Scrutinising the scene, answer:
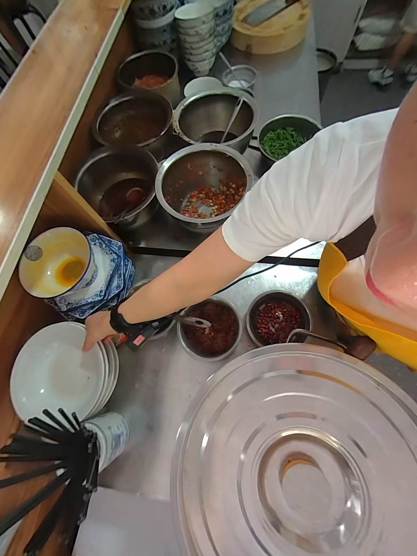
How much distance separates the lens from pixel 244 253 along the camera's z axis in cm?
28.6

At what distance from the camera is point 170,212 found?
23.06 inches

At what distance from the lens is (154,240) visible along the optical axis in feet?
2.428

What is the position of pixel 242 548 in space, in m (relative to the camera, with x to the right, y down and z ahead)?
(0.045, 0.360, 0.293)

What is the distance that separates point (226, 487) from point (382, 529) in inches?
7.84

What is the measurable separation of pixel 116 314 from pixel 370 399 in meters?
0.433

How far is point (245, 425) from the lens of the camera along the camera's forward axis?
32.9cm

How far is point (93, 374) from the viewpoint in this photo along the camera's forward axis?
0.537 meters

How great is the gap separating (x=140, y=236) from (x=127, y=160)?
0.783ft

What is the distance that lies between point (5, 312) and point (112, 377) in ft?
1.081

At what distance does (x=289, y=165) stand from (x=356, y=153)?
60 millimetres

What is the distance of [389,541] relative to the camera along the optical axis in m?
0.275

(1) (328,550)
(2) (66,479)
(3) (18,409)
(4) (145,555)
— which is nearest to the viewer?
(1) (328,550)

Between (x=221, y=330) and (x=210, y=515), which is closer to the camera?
(x=210, y=515)

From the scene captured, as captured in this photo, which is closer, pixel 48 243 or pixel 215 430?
pixel 215 430

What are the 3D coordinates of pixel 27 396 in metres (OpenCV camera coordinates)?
(-0.397, 0.258, 0.481)

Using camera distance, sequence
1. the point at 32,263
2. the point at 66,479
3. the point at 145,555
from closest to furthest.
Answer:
the point at 66,479 → the point at 32,263 → the point at 145,555

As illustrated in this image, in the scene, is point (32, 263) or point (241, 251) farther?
point (32, 263)

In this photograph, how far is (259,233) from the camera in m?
0.266

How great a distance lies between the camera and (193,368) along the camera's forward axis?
57.8cm

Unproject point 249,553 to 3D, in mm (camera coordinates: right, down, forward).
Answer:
(54, 364, 290)

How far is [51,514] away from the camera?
362 mm

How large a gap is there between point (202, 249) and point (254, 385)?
0.223m
